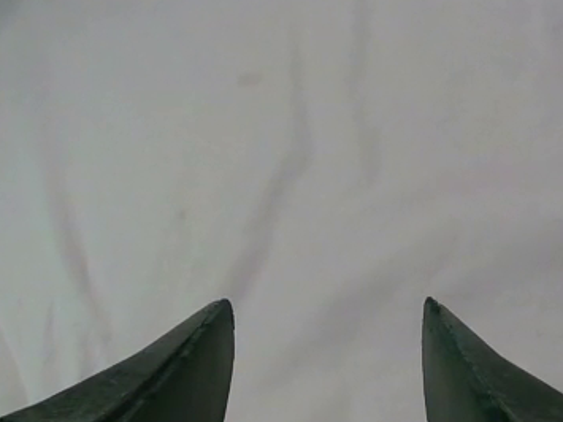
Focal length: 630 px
shallower of the spot at <403, 398> and the spot at <206, 29>: The spot at <403, 398>
the spot at <237, 362> depth from viewpoint: 32.4 cm
distance camera to the spot at <541, 330>: 24.6 cm
depth at the spot at <492, 402>: 8.1 cm
the spot at <384, 221> observed depth: 28.7 cm
